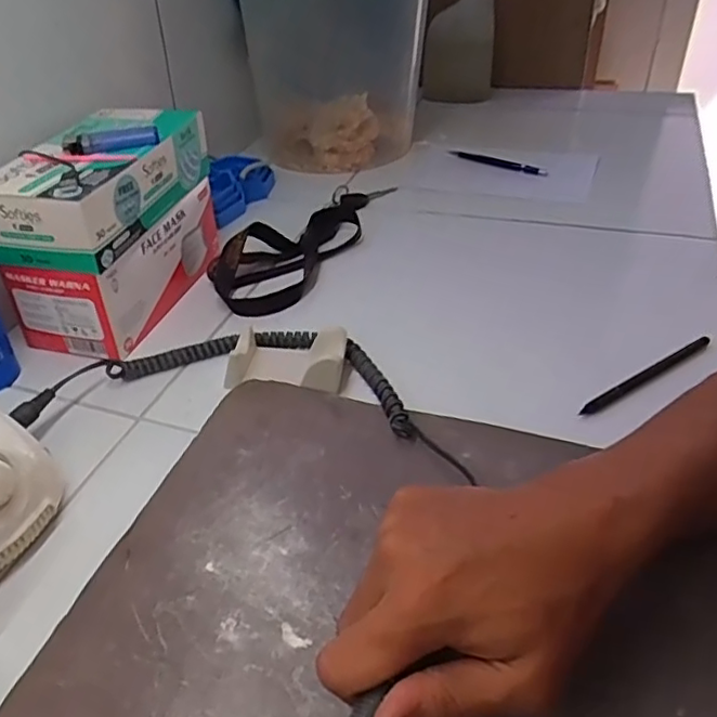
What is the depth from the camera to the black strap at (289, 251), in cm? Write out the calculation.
Edge pixels: (208, 276), (395, 188)
Physical size across the line of sight ≈ 21.8 cm
Size in pixels = √((395 - 208)² + (276 - 188)²) = 207 px
Focal length ≈ 650 px
Distance = focal length · physical size / size in pixels = 650 · 21.8 / 207 = 68.5 cm
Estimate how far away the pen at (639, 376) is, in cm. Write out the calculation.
Edge pixels: (579, 414), (710, 338)
Physical size across the line of sight ≈ 11.0 cm
Size in pixels = √((710 - 579)² + (414 - 338)²) = 151 px
Distance = focal length · physical size / size in pixels = 650 · 11.0 / 151 = 47.4 cm
